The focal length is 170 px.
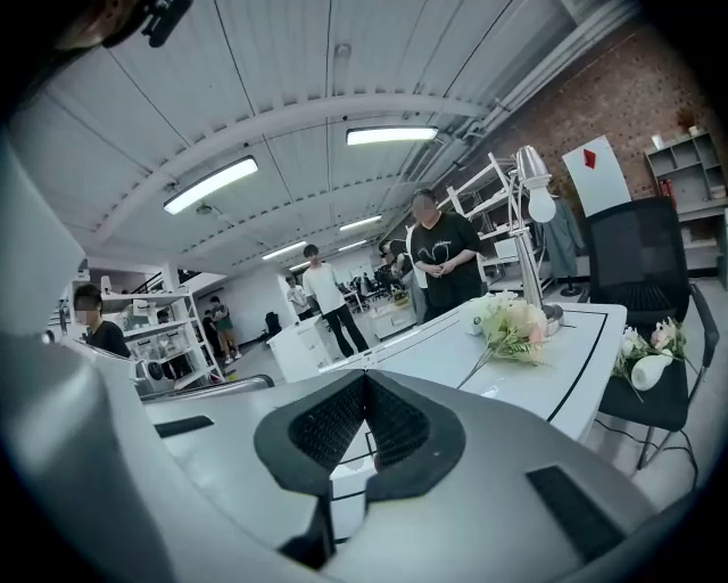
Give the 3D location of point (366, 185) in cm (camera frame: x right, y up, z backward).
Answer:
(2.3, 208.7, -323.9)

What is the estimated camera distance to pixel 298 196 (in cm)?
285.0

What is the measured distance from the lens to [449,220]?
1136mm

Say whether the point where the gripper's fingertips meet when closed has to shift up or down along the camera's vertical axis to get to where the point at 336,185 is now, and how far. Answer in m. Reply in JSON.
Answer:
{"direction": "up", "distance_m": 1.978}

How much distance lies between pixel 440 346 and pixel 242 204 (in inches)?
129.10

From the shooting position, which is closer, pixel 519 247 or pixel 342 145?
pixel 519 247

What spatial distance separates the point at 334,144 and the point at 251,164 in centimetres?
118.1

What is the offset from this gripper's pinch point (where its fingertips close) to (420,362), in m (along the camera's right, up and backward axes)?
(0.153, -0.150, -0.320)

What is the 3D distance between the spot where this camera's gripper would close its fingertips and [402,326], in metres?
2.68

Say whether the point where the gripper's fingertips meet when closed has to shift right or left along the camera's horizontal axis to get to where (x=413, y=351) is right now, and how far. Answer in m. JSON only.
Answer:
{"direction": "right", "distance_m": 0.154}

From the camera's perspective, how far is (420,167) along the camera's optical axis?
8.996 ft

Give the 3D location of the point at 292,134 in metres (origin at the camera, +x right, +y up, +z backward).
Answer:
(-0.834, 1.739, -1.506)

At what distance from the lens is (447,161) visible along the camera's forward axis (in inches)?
102.91

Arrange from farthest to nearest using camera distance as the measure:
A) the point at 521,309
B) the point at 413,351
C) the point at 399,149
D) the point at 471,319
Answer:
the point at 399,149 > the point at 413,351 > the point at 471,319 > the point at 521,309

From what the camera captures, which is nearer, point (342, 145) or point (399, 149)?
point (342, 145)

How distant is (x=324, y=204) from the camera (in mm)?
3468

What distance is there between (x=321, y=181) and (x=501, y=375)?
10.841 ft

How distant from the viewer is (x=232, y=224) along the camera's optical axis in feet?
8.90

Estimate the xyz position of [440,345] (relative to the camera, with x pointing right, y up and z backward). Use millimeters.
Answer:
(220, -173, -466)

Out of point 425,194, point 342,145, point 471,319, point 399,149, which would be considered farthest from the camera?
point 399,149

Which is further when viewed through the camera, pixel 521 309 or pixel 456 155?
pixel 456 155

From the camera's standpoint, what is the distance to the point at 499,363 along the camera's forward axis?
28.3cm

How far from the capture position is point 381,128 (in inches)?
58.04

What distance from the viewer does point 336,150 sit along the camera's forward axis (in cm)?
205.6

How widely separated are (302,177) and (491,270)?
3463mm

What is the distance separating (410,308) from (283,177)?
110.91 inches

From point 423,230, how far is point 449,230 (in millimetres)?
207
